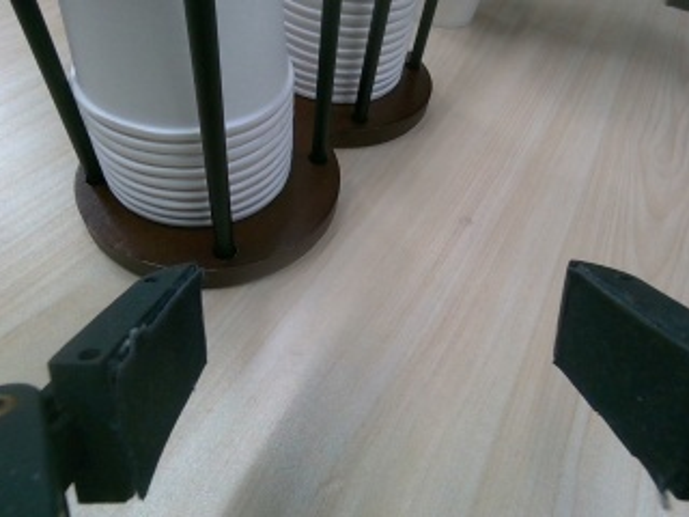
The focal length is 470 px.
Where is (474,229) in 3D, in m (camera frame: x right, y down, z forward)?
(0.058, -0.013, 0.210)

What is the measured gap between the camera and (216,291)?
0.565 feet

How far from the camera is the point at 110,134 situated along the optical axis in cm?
14.5

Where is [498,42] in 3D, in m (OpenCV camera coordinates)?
(0.108, -0.152, 0.328)

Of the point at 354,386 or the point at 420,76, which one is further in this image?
the point at 420,76

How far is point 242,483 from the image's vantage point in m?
0.13

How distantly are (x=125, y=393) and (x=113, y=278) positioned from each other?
11.9 centimetres

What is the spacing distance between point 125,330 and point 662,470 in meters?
0.08

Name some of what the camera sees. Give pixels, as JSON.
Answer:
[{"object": "holder", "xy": [235, 229]}]

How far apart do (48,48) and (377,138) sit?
14.3cm

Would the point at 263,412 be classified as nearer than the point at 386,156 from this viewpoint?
Yes

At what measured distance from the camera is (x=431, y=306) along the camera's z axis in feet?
0.59

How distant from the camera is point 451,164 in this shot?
236 mm

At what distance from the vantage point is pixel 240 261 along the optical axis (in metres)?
0.17

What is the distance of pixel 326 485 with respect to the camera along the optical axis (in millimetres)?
137

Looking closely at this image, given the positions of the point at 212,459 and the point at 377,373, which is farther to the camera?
the point at 377,373

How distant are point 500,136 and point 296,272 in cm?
14.7

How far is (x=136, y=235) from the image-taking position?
169 mm
